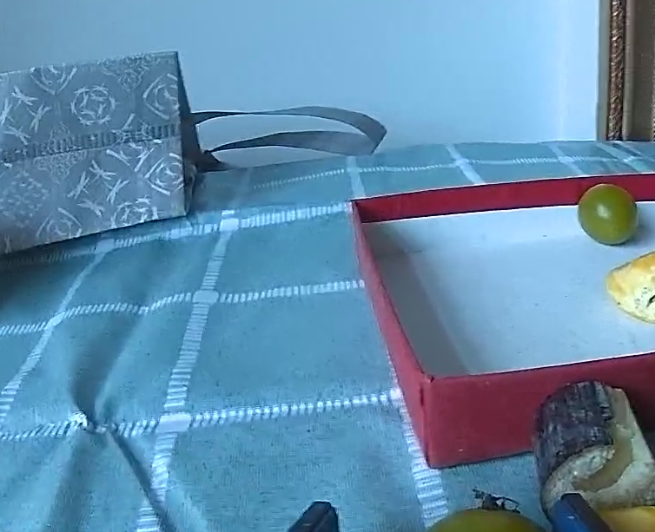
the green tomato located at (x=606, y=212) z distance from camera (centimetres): 33
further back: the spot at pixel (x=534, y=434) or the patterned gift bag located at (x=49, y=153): patterned gift bag located at (x=49, y=153)
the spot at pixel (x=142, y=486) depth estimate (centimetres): 20
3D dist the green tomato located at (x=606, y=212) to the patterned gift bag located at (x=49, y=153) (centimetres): 37
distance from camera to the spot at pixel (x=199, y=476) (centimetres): 21
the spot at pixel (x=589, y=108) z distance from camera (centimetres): 67
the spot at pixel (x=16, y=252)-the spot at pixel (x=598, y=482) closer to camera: spot at pixel (x=598, y=482)
